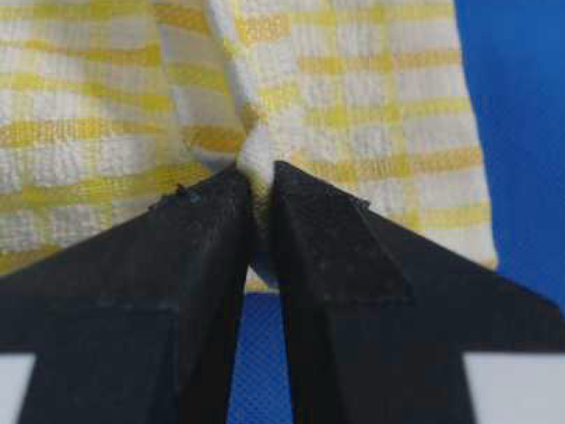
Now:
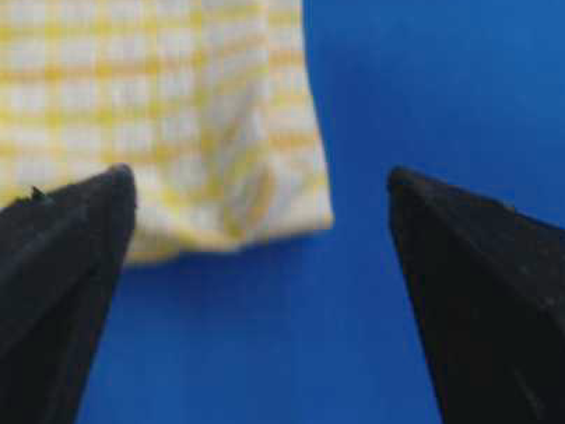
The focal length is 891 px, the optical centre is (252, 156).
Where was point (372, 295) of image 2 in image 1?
hidden
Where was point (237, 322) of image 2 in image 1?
hidden
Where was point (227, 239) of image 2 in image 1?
hidden
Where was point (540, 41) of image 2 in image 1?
out of view
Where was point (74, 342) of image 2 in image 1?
on the gripper
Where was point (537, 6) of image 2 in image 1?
out of view
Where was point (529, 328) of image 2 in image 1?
on the gripper
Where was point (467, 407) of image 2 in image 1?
on the gripper
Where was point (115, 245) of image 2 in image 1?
on the gripper
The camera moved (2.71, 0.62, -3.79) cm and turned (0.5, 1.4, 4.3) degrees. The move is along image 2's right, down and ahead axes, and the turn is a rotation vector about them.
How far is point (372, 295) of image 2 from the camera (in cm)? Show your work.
Match in image 1: hidden, so can't triangulate
Estimated depth ~ 24.1 cm
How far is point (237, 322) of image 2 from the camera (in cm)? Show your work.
Match in image 1: hidden, so can't triangulate
Estimated depth ~ 23.5 cm
